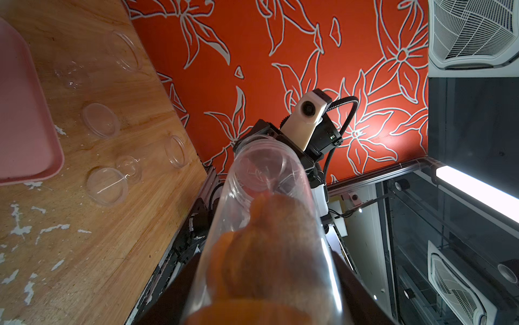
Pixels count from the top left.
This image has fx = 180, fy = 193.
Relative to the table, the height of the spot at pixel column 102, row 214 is 0.0 cm.
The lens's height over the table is 32.6 cm.
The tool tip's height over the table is 29.8 cm.
